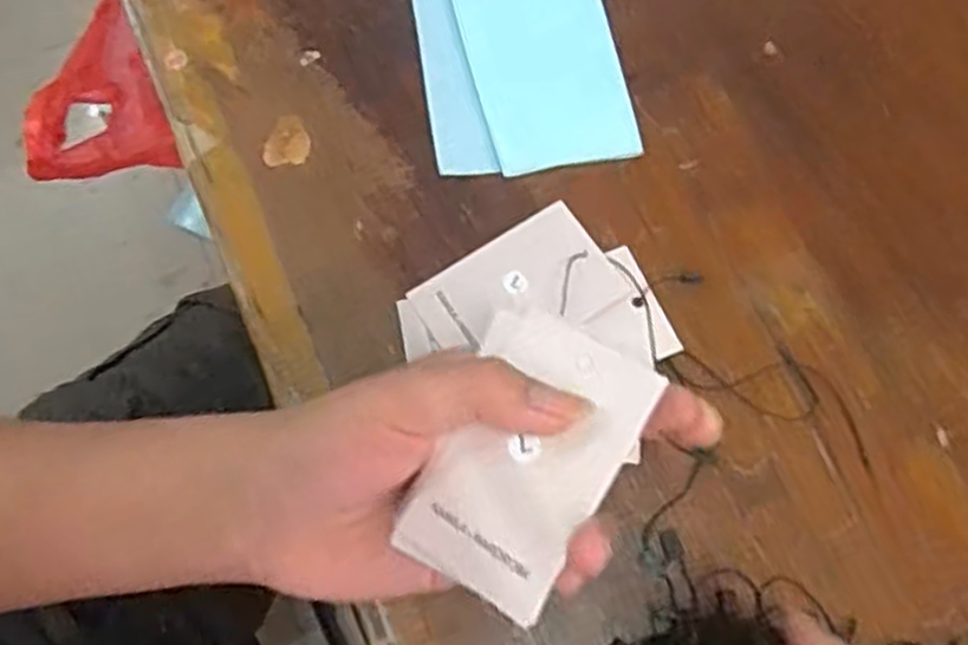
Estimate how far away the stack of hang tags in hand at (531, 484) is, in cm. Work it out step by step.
Edge pixels: (531, 217), (531, 629)
Physical size: about 12.6 cm
Apparent size = 629 - 217 = 412 px
Focal length: about 900 px
Depth = focal length * physical size / apparent size = 900 * 12.6 / 412 = 27.5 cm
